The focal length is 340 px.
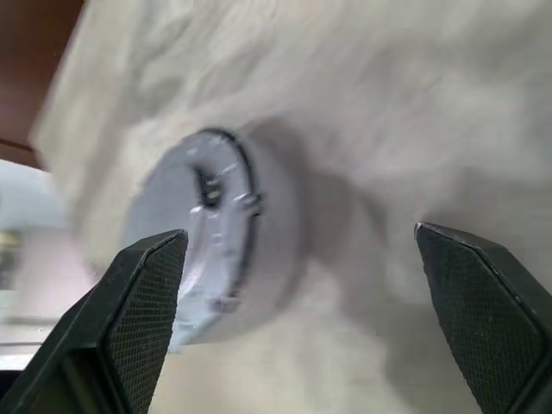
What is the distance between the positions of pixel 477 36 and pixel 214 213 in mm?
98

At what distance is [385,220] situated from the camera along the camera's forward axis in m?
0.110

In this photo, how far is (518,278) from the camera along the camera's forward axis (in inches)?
2.57

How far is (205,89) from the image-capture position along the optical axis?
0.679 ft

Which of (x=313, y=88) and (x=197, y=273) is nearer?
(x=197, y=273)

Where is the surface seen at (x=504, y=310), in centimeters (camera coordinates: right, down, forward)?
(4.4, 1.9, 6.3)

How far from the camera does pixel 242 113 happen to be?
0.177m

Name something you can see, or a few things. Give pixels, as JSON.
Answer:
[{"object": "motor housing", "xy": [278, 221]}]

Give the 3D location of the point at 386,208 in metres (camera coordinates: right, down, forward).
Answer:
(0.038, 0.000, 0.111)

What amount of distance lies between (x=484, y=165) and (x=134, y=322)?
9.5 cm

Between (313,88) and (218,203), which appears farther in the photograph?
(313,88)

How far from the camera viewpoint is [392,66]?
0.119 meters

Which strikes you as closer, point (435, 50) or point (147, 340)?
point (147, 340)

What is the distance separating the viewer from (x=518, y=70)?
0.091 metres

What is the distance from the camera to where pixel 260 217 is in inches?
4.65

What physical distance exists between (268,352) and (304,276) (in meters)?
0.034

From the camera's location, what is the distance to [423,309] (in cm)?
9.6

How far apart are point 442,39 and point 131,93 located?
266 mm
